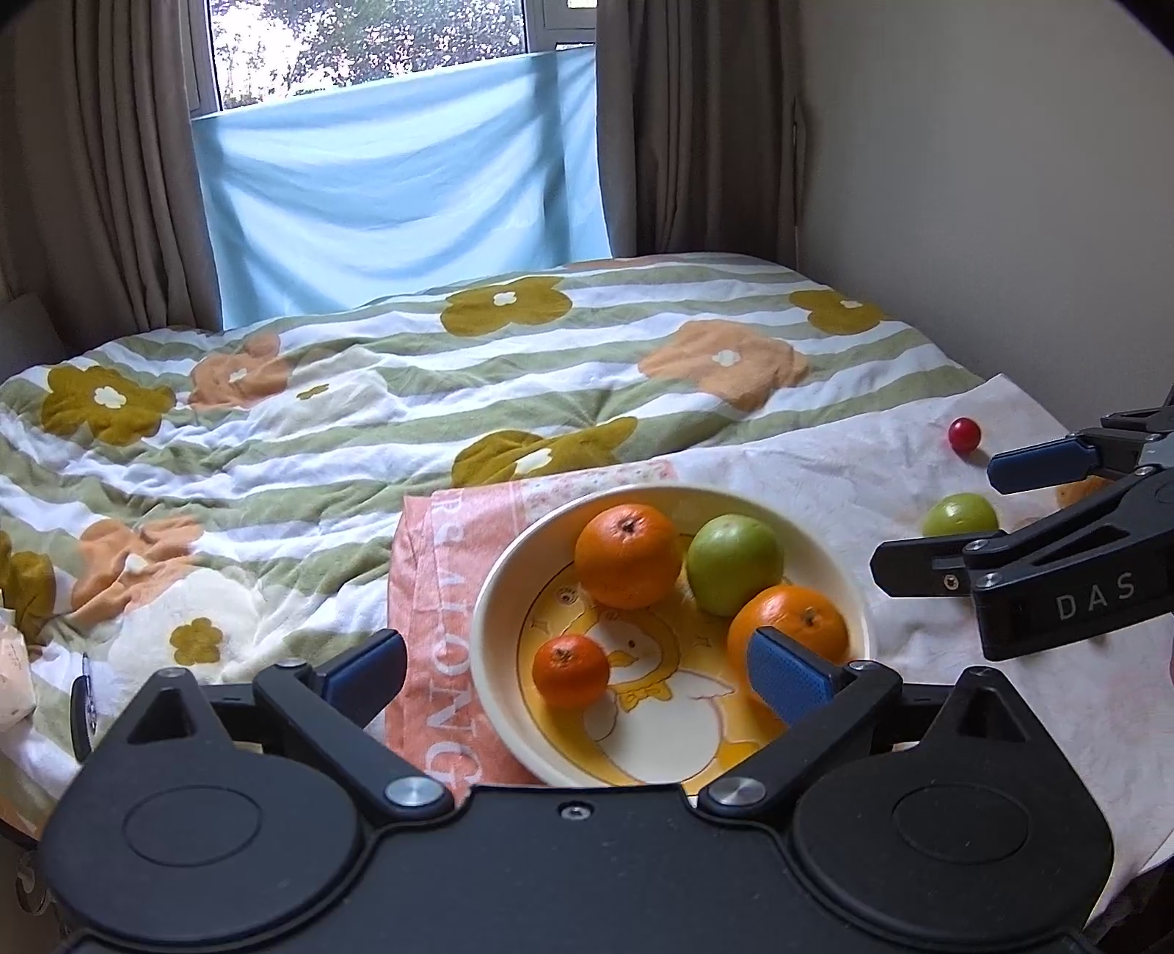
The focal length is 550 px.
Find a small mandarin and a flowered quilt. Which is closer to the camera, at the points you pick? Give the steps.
Small mandarin: pixel (571, 670), depth ≈ 23.7 cm
Flowered quilt: pixel (367, 397), depth ≈ 84.2 cm
Compare the depths: 23.7 < 84.2
Closer: small mandarin
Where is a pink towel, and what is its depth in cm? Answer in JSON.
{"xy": [434, 588], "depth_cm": 30.6}
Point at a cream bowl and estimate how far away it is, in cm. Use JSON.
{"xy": [507, 588], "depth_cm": 28.3}
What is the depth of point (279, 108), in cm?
96.6
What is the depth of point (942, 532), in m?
0.282
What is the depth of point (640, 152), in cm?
123.9
